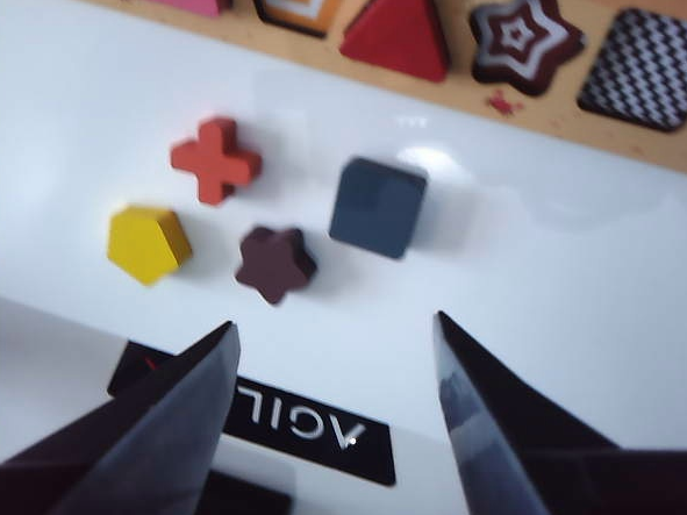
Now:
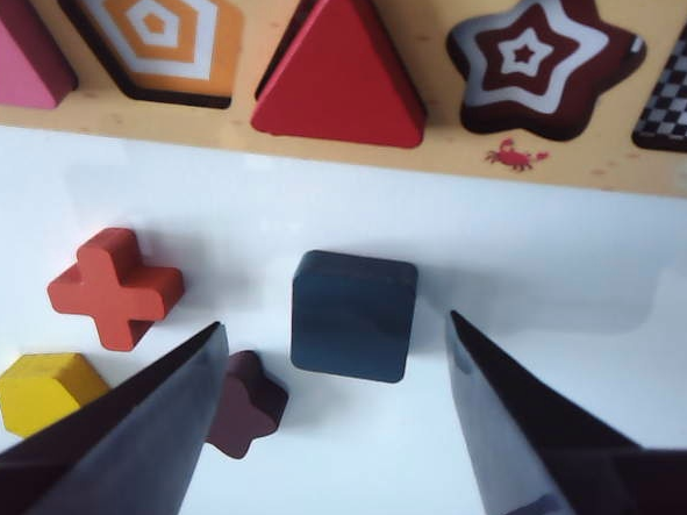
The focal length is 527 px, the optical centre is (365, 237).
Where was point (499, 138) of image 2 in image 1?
[494, 89]
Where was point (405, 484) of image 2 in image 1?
[386, 353]
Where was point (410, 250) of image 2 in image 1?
[423, 165]
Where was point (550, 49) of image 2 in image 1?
[532, 34]
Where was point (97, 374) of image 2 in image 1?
[182, 232]
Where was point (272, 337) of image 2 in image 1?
[316, 217]
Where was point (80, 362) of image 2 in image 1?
[172, 218]
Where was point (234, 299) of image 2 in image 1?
[294, 185]
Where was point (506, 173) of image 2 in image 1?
[495, 115]
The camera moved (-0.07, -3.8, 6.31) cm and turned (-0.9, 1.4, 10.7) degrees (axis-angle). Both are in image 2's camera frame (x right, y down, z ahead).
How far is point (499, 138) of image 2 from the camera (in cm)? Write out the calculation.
In image 1: (494, 89)
Lens distortion: small
Without the rotation = (494, 89) rotated by (0.9, -1.4, -10.7) degrees = (451, 61)
Parallax in y = 61 - 138 = -77 px
Pixels from centre = 61 - 237 = -176 px
Depth = (focal length × move down - pixels from centre × move ahead) / parallax = (527 × (-3.8) - (-176) × 6.31) / (-77) = (-2002.6 - (-1110.56)) / (-77) = -892.04 / (-77) = 11.6 cm
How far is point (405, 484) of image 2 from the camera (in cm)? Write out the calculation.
In image 1: (386, 353)
Lens distortion: small
Without the rotation = (386, 353) rotated by (0.9, -1.4, -10.7) degrees = (393, 340)
Parallax in y = 340 - 484 = -144 px
Pixels from centre = 340 - 237 = 103 px
Depth = (focal length × move down - pixels from centre × move ahead) / parallax = (527 × (-3.8) - 103 × 6.31) / (-144) = (-2002.6 - 649.93) / (-144) = -2652.53 / (-144) = 18.4 cm
